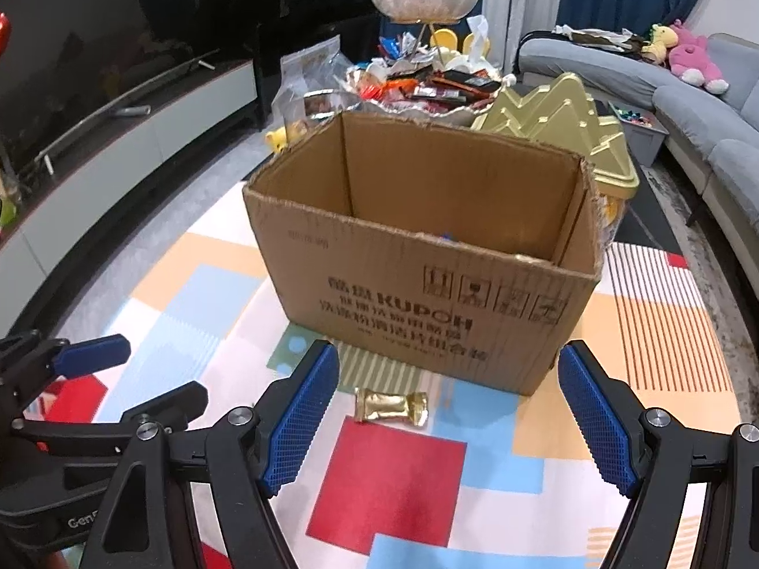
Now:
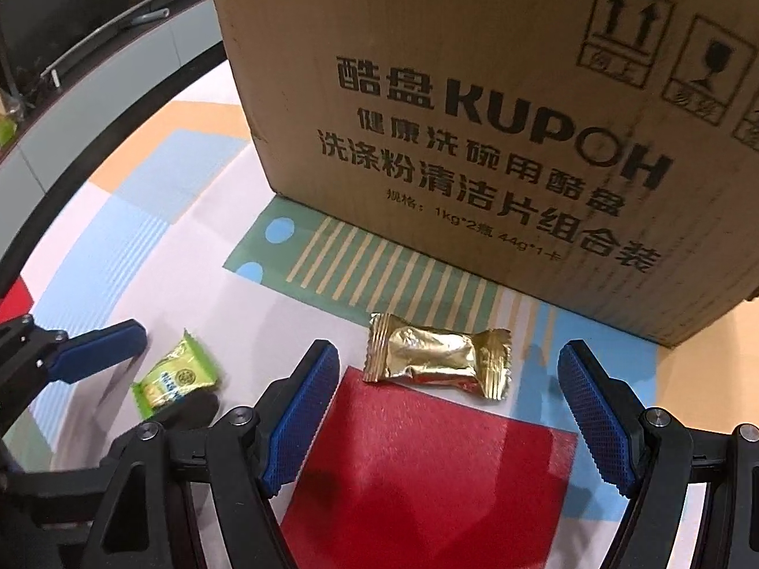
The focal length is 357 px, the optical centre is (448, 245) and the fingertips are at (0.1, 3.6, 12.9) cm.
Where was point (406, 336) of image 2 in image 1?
[373, 398]
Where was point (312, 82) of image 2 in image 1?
[314, 281]
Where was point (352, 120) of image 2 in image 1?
[337, 299]
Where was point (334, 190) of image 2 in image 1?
[328, 324]
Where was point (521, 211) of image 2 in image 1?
[419, 338]
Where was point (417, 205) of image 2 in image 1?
[372, 334]
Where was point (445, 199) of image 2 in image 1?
[385, 332]
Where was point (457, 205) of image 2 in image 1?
[391, 335]
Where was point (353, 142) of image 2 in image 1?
[338, 307]
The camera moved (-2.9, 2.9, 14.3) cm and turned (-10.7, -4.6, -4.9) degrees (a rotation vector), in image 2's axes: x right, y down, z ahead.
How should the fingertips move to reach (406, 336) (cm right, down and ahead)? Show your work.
In image 1: (373, 398)
Lens distortion: too large to triangulate
Depth: about 13.4 cm
Right of the camera = (x - centre x) * depth / focal length = (406 - 448) * 13.4 / 357 = -1.6 cm
Down from the camera = (y - centre y) * depth / focal length = (336 - 245) * 13.4 / 357 = 3.4 cm
From the fingertips = (right, down, depth) - fingertips = (-1.6, 3.4, 13.4) - (0.1, 3.6, 12.9) = (-1.7, -0.2, 0.5) cm
Between the fingers? maybe
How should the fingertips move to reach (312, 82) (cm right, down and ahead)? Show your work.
In image 1: (314, 281)
Lens distortion: too large to triangulate
Depth: about 11.0 cm
Right of the camera: about -4.8 cm
Down from the camera: about -5.8 cm
From the fingertips = (right, down, depth) - fingertips = (-4.8, -5.8, 11.0) - (0.1, 3.6, 12.9) = (-4.9, -9.4, -1.9) cm
Between the fingers? no
